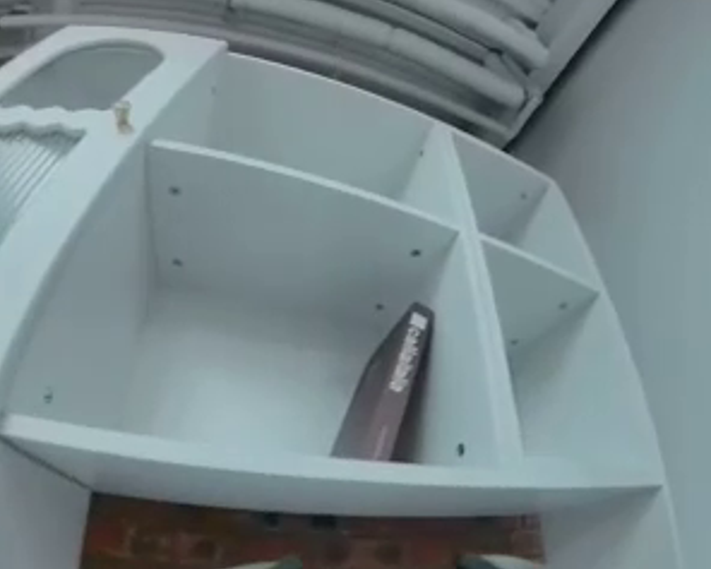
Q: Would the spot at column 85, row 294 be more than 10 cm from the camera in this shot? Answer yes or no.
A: Yes
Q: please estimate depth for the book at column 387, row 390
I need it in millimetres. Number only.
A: 373
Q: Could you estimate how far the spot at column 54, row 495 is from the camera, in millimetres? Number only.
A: 239
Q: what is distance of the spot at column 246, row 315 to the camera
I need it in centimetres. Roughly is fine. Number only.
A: 57
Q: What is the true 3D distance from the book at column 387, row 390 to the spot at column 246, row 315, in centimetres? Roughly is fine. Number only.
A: 29
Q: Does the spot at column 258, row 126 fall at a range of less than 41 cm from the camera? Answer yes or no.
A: No
